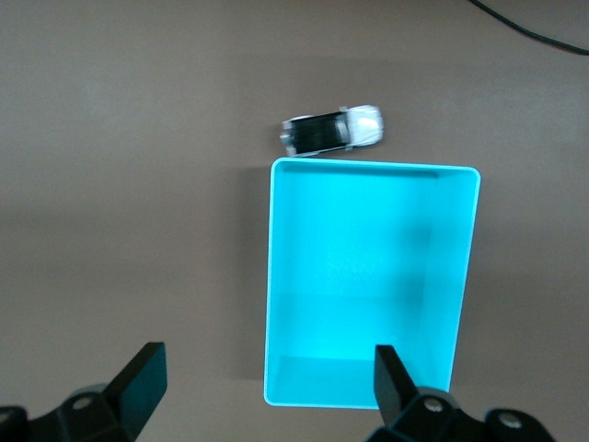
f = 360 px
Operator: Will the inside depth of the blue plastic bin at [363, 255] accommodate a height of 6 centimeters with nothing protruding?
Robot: yes
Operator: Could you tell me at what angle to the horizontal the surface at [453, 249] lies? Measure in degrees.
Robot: 86 degrees
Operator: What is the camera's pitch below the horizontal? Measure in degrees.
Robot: 81 degrees
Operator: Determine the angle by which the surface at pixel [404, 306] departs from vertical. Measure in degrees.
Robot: 89 degrees
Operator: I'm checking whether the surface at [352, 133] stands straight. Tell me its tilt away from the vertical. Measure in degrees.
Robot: 88 degrees
